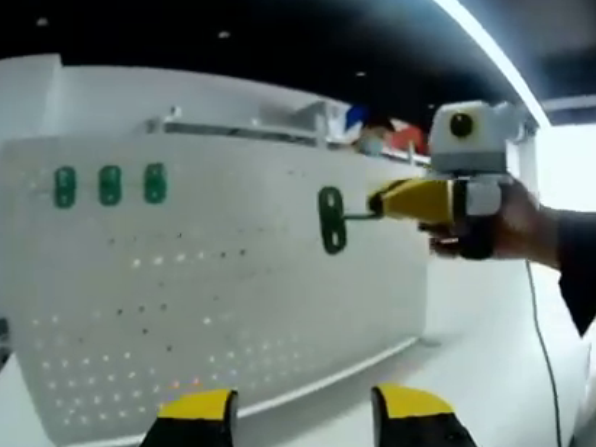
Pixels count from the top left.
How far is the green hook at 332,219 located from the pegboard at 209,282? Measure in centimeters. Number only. 21.6
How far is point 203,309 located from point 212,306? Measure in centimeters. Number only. 1.2
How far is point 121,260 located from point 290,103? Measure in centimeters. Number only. 328.1
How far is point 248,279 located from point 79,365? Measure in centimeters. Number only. 23.5
